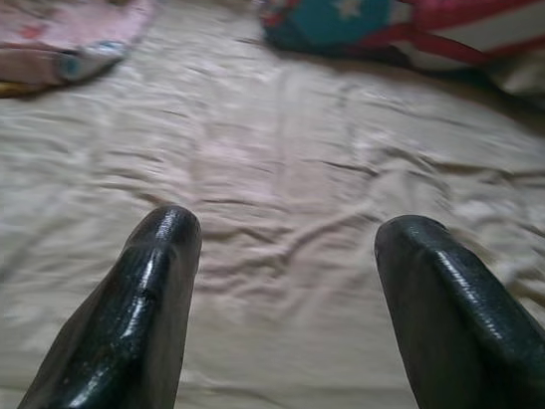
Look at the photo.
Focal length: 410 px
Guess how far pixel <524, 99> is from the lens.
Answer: Approx. 104.2cm.
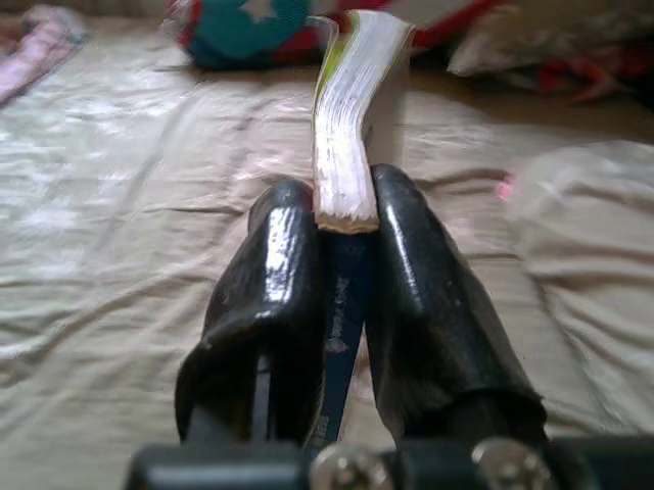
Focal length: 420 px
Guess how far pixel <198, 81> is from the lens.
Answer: Approx. 89.2cm.
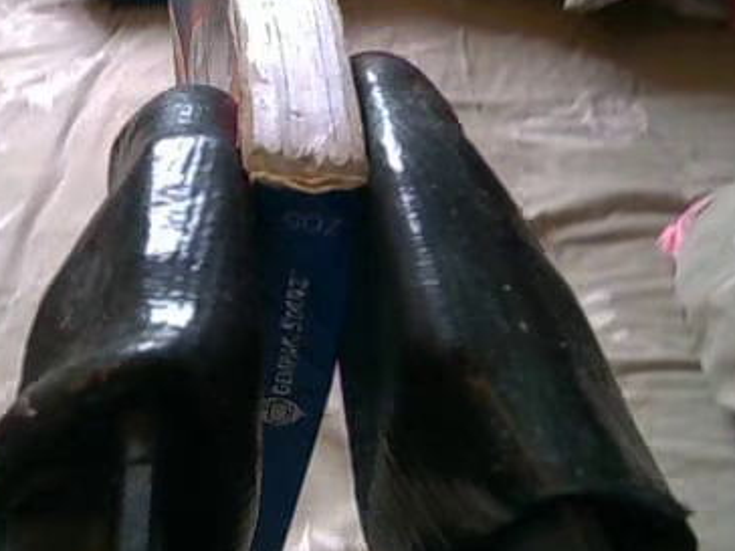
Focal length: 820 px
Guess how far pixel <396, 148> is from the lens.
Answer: Approx. 7.2cm.
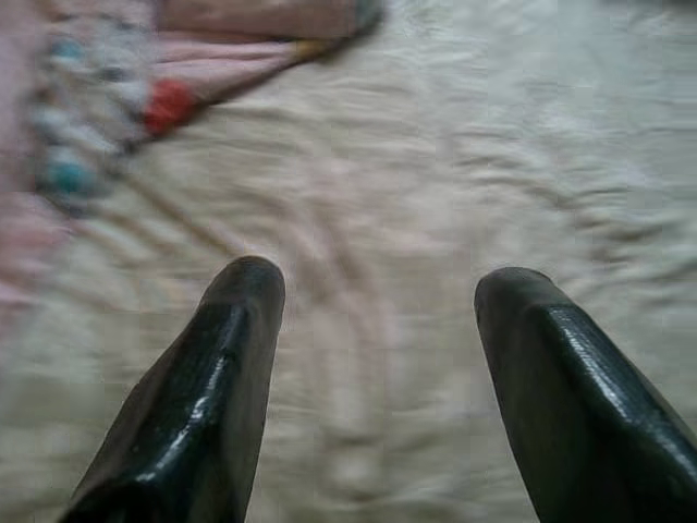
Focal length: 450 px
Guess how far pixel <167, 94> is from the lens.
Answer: Approx. 42.5cm.
